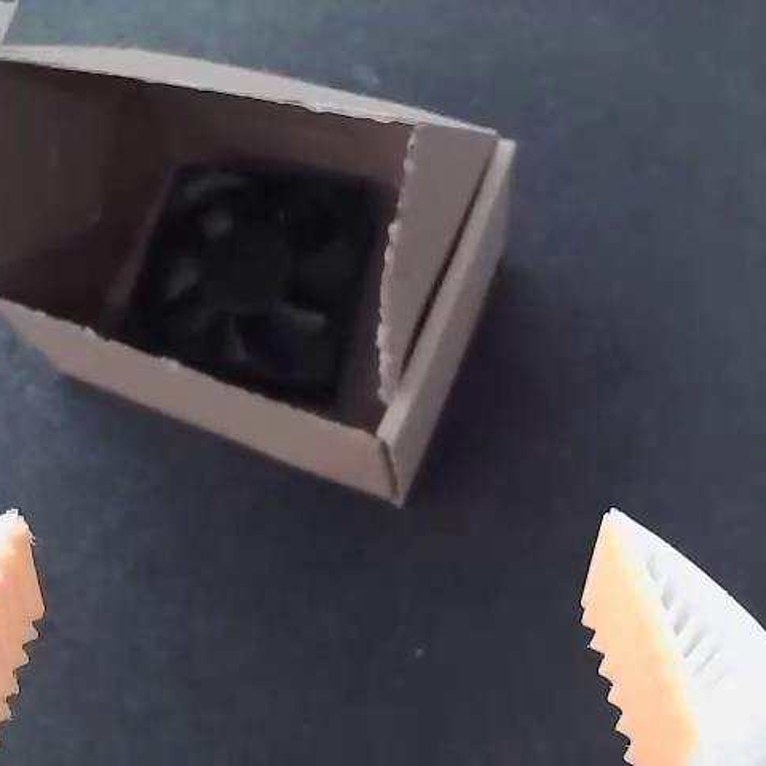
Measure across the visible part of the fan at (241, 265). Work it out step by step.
True size ≈ 9.6 cm
Opposite edges: (152, 241), (357, 298)
Size in pixels = sqrt((357 - 152)^2 + (298 - 241)^2) = 213 px
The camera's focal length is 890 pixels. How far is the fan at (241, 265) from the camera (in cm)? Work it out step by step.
Distance = focal length * true size / size in pixels = 890 * 9.6 / 213 = 40.1 cm
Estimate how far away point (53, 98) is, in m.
0.320
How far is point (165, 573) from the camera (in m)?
0.361
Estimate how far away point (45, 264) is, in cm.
35.9
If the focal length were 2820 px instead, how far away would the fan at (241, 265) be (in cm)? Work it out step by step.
Distance = focal length * true size / size in pixels = 2820 * 9.6 / 213 = 127.1 cm
